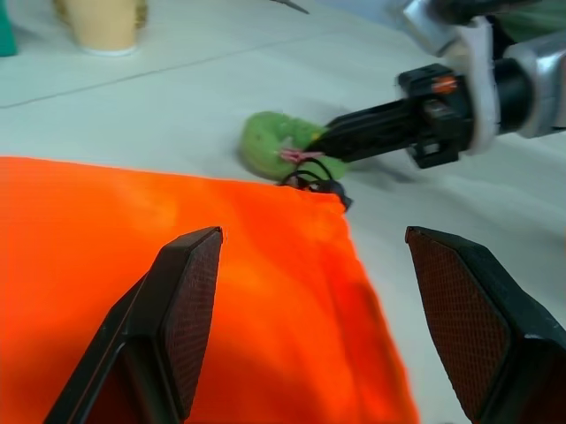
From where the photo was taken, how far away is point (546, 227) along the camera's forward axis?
0.820 ft

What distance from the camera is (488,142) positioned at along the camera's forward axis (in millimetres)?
209

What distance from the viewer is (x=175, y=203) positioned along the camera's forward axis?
16.4 cm

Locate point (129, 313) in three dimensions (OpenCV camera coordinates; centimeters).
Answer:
(-2.8, 1.8, 6.3)

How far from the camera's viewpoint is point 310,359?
4.71 inches

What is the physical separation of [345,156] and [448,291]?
0.168 metres

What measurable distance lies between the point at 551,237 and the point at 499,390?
236mm

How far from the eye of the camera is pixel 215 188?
170mm

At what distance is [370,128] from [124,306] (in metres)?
0.194

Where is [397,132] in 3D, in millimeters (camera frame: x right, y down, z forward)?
(73, -52, 221)

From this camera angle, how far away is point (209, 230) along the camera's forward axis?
9.4cm

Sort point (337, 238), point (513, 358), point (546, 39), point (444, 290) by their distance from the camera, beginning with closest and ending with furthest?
point (513, 358) → point (444, 290) → point (337, 238) → point (546, 39)

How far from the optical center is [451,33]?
0.206 meters

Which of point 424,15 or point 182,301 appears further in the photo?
point 424,15

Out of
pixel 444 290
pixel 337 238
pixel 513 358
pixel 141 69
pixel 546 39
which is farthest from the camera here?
pixel 141 69

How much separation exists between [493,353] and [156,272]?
0.066m

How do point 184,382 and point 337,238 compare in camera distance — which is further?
point 337,238

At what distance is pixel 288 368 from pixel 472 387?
0.062 metres

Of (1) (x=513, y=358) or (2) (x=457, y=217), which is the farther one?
(2) (x=457, y=217)

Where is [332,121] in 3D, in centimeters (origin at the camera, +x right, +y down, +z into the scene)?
(3.5, -6.4, 24.2)

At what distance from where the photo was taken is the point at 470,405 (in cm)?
6.9

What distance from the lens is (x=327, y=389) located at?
11.5 centimetres

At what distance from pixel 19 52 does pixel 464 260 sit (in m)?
0.407
